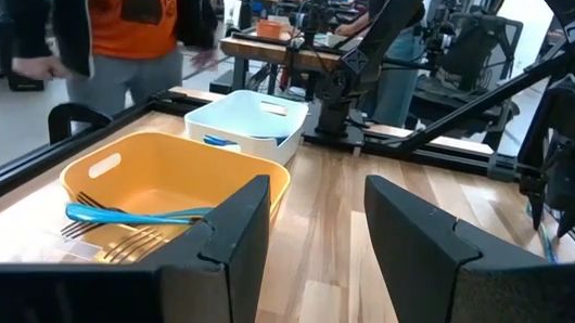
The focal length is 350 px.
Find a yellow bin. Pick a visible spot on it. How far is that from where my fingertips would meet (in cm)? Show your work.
Where the fingertips would meet: pixel (322, 192), depth ≈ 11.0 cm
Yellow bin: pixel (155, 172), depth ≈ 44.7 cm
Ahead = object depth - fingertip depth = 44.7 - 11.0 = 33.7 cm
Right of the fingertips ≈ -18.1 cm
Down from the fingertips ≈ 3.5 cm
Straight-line distance = √(ahead² + right² + down²) = √(33.7² + (-18.1)² + 3.5²) = 38.4 cm
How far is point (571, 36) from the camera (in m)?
0.410
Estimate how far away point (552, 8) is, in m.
0.427
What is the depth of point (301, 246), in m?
0.404
